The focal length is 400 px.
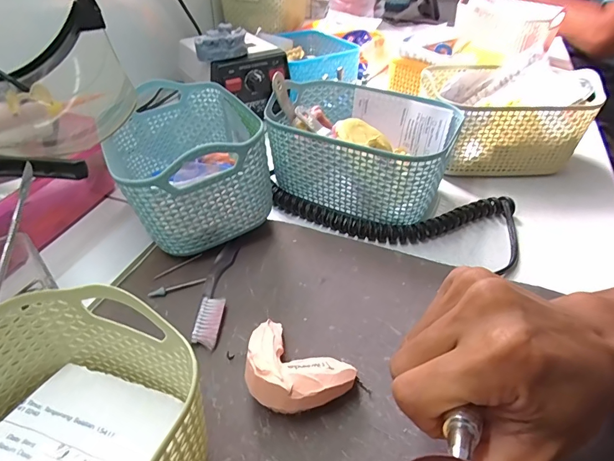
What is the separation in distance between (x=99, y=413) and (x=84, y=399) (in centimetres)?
1.3

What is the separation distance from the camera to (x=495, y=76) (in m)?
0.467

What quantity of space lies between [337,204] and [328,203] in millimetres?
10

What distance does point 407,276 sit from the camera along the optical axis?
32.1 cm

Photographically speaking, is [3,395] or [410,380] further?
[3,395]

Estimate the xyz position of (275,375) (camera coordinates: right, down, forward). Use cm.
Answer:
(-1.7, 7.9, 22.1)

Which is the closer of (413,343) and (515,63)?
(413,343)

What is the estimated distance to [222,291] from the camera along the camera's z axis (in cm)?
31.0

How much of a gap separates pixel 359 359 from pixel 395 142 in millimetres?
241

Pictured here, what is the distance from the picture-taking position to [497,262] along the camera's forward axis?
0.340m

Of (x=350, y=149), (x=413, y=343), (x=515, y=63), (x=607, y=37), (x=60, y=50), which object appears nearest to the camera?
(x=413, y=343)

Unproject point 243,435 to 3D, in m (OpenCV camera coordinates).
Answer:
(-0.036, 0.115, 0.228)

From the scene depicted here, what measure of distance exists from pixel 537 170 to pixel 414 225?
0.587 ft

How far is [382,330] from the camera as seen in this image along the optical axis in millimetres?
284

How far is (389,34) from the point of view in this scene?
3.083 ft

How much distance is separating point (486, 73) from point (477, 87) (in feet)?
0.056

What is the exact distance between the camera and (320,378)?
8.89 inches

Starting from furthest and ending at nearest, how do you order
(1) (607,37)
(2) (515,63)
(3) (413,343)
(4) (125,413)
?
(1) (607,37) → (2) (515,63) → (4) (125,413) → (3) (413,343)

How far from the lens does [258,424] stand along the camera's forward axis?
0.764 ft

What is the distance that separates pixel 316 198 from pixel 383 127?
0.374 feet

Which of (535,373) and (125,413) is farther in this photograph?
(125,413)

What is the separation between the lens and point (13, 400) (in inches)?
8.29

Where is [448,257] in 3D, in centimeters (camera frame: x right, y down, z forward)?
(12.0, 2.3, 34.2)
